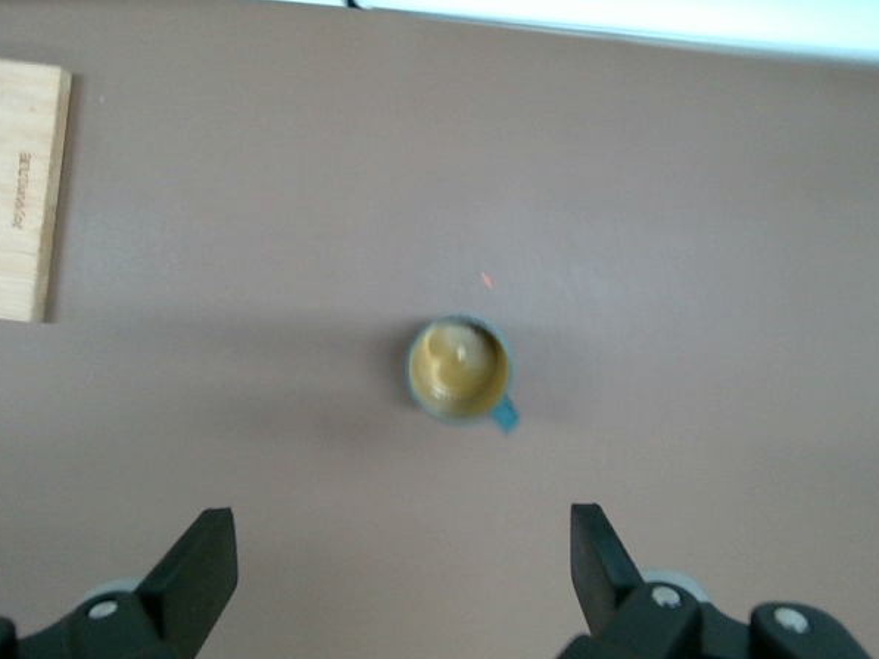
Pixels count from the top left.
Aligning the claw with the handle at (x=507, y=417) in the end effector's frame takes 7 centimetres right and 8 centimetres down.
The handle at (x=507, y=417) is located 37 centimetres from the end effector's fingertips.
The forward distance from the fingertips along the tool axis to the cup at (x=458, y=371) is 35 centimetres.
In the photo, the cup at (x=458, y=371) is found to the right of the gripper.
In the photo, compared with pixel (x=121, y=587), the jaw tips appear higher.
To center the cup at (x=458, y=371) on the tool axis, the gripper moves 3 centimetres right and 4 centimetres down.
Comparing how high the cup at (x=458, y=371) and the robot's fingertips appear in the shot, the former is higher.
